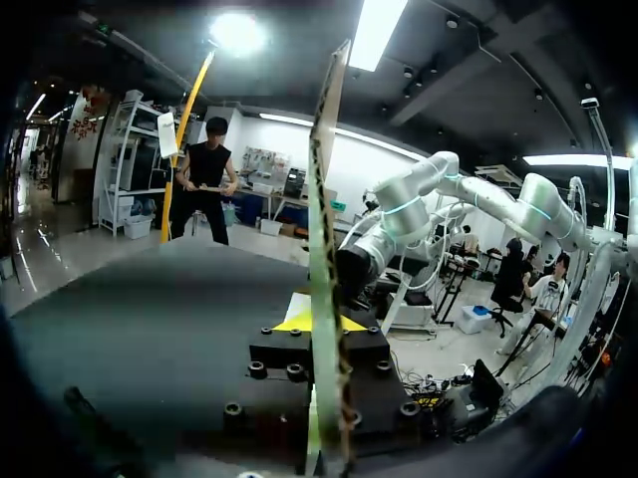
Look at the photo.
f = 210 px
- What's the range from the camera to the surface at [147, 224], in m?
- Approximately 2.14 meters
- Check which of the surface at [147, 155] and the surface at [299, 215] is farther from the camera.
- The surface at [299, 215]
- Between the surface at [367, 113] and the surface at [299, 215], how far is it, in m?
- Approximately 2.86 meters
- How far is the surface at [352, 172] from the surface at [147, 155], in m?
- Approximately 4.17 meters
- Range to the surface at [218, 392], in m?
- Approximately 0.19 meters
